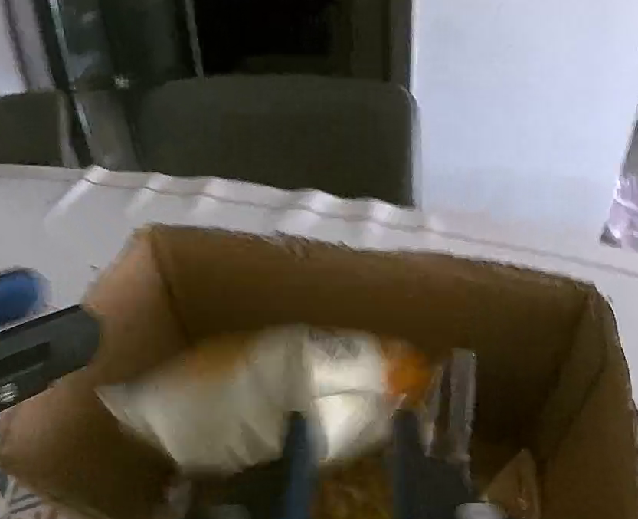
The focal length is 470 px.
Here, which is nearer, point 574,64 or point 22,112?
point 22,112

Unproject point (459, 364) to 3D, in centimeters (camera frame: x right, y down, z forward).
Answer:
(7.1, 5.3, 22.9)

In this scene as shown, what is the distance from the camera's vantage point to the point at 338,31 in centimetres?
138.5

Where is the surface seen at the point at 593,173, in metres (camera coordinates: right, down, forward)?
(0.743, -0.249, 1.121)

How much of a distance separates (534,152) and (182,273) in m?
1.148

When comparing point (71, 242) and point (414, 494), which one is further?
point (71, 242)

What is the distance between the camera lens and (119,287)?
0.223 meters

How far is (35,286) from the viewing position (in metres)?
0.150

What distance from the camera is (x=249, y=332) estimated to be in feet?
0.874

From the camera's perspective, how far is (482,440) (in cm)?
27.2

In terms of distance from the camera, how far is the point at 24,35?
1.471 metres

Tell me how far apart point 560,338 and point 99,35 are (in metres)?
1.844

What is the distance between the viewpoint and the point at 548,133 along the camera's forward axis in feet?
3.611

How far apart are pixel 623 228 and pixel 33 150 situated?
1612 mm

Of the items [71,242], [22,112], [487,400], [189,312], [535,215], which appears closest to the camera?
[487,400]

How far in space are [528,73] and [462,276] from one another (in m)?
1.046

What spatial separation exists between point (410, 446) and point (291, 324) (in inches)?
6.29

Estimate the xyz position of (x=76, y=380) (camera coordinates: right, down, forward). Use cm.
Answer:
(-11.1, 5.3, 19.1)

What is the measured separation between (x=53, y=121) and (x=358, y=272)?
0.688m

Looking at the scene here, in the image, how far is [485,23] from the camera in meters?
0.984

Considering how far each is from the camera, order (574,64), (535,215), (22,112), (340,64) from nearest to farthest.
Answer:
1. (22,112)
2. (574,64)
3. (535,215)
4. (340,64)

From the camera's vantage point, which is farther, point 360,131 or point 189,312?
point 360,131

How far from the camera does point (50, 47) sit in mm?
1564
